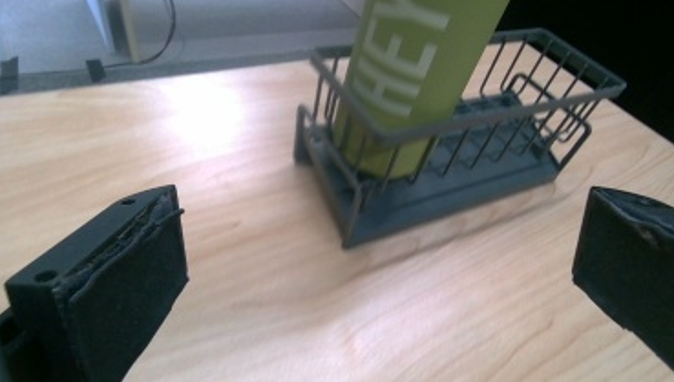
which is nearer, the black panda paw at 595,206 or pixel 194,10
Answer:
not in frame
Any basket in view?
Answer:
yes
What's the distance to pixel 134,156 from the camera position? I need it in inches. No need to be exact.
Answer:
about 12in
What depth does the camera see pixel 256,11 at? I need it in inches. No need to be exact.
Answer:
about 77in
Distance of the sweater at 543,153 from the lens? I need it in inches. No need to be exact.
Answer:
sweater not visible
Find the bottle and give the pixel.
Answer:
419,55
